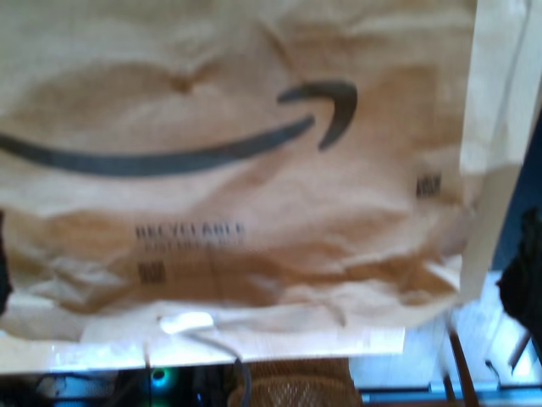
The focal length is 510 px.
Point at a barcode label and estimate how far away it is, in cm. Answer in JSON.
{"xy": [151, 271], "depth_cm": 46.6}
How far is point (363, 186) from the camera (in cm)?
39.8
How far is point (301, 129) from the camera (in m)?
0.368
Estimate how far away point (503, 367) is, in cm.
223.8
